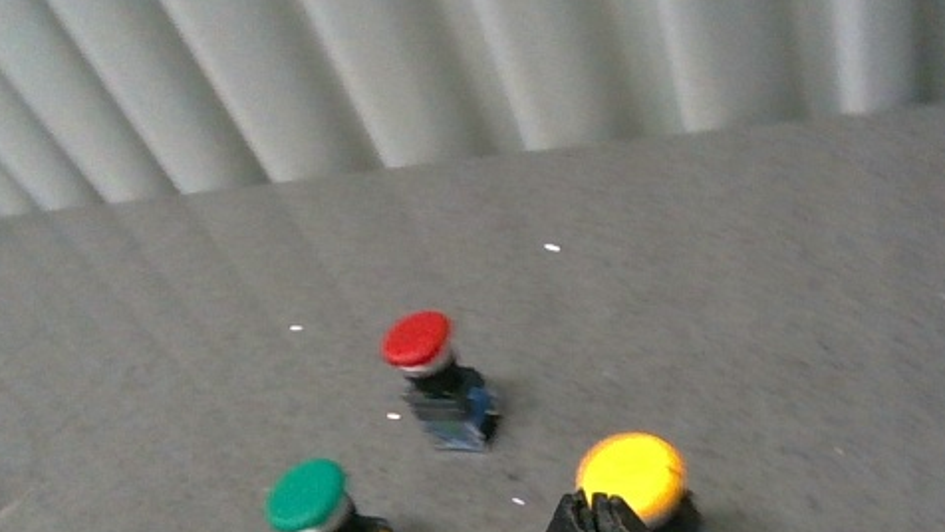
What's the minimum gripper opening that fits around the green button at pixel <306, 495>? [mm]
Looks like 38 mm.

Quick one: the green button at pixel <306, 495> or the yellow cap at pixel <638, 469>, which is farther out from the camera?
The more distant is the green button.

